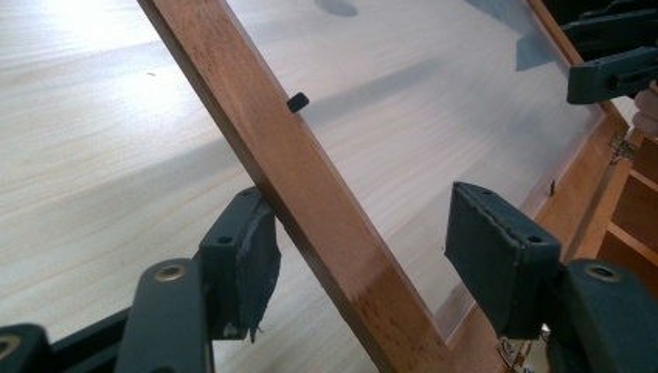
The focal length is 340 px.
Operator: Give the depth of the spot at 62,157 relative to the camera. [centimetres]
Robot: The depth of the spot at 62,157 is 16.3 cm.
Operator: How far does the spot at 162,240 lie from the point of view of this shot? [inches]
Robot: The spot at 162,240 sits 5.9 in from the camera.
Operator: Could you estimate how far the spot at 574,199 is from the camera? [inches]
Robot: The spot at 574,199 lies at roughly 6.4 in from the camera.
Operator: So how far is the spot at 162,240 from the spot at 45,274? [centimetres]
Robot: The actual distance between the spot at 162,240 and the spot at 45,274 is close to 4.2 cm.
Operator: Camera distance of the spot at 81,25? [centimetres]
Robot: The spot at 81,25 is at a depth of 23.2 cm.
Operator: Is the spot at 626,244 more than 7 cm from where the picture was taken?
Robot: yep
